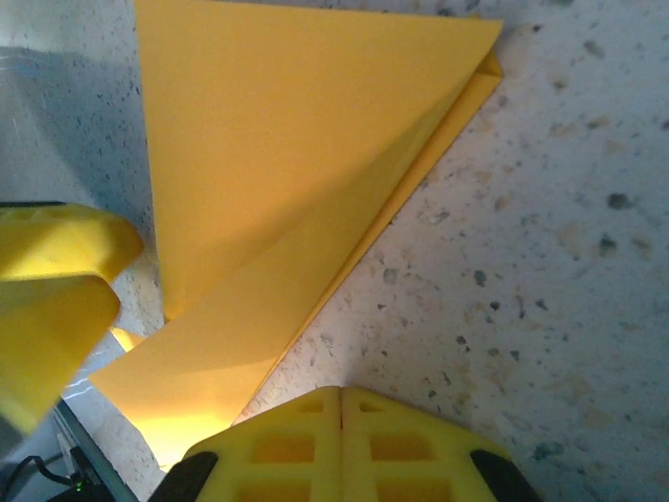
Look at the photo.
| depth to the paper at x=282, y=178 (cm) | 8.9 |
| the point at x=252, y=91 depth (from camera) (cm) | 8.9 |
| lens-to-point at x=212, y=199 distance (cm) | 11.0 |
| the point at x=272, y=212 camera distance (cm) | 9.4 |
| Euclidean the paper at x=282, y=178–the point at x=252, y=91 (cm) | 2.0 |
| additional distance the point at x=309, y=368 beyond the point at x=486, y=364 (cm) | 3.6 |
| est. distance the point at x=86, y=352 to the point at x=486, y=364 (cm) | 10.6 |
